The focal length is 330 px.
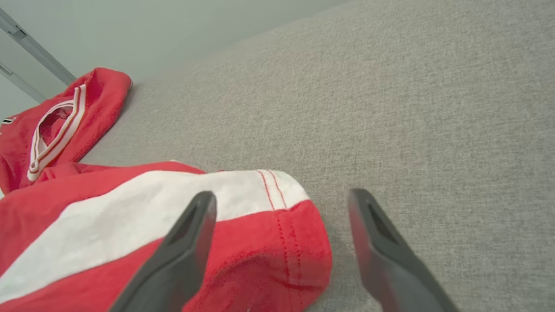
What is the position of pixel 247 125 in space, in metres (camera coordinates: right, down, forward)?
(-0.024, -0.024, 0.272)

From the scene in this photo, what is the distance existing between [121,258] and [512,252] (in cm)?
16.5

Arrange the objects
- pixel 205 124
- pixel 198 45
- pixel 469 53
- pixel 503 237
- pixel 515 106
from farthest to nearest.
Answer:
pixel 198 45
pixel 205 124
pixel 469 53
pixel 515 106
pixel 503 237

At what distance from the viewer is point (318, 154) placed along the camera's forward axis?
215 mm

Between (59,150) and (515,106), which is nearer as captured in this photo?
(515,106)

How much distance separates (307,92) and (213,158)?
9.1 cm

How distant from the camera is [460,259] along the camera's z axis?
14.1cm

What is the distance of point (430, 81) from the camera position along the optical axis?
210 millimetres

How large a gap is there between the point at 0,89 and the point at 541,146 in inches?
42.84

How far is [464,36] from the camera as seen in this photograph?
0.733 feet

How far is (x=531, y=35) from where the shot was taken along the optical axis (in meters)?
0.198

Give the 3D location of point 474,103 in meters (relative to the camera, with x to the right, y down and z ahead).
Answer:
(0.109, -0.029, 0.185)

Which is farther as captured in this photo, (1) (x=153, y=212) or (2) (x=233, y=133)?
(2) (x=233, y=133)

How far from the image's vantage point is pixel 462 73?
203 millimetres

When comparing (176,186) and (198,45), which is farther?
(198,45)

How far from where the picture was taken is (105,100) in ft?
1.419

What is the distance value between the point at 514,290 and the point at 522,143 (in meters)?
0.071

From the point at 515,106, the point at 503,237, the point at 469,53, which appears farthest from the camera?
the point at 469,53

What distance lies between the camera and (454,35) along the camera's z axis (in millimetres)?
229

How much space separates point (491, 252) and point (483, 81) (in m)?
0.103

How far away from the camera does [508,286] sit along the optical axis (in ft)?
0.418

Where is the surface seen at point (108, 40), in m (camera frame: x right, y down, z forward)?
(-0.427, -0.293, 0.837)

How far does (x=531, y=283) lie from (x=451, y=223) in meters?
0.037
